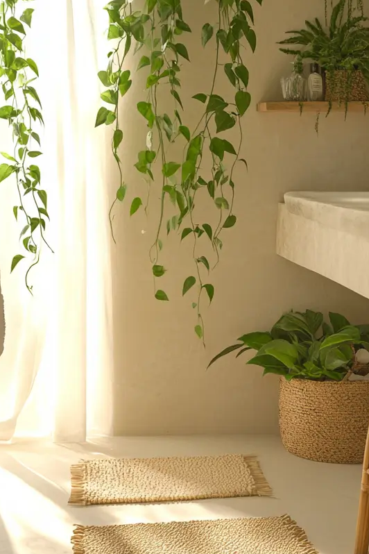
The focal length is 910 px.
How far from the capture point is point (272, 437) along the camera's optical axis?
3.58 metres

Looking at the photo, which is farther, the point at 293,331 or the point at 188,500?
the point at 293,331

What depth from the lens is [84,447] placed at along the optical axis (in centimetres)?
340

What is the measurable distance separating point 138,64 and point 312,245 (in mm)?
970

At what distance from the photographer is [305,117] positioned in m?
3.47

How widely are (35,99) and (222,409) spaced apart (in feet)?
4.56

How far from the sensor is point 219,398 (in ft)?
11.8

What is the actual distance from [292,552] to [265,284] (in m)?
1.29

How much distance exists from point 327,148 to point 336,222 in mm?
887

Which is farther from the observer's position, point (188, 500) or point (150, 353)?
point (150, 353)

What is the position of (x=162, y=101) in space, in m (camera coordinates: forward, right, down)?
(3.40, -0.08, -0.66)

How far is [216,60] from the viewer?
3238mm

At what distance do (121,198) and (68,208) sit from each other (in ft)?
0.93

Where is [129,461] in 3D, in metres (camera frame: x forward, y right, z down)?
(3.22, -0.19, 0.64)

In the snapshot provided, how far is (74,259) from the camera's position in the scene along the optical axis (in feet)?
11.0

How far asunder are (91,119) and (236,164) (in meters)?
0.57

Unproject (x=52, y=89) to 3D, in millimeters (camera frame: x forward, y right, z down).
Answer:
(3313, -481, -684)

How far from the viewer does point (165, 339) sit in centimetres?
353

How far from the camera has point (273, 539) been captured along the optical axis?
2558mm

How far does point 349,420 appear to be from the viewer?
3.21 m
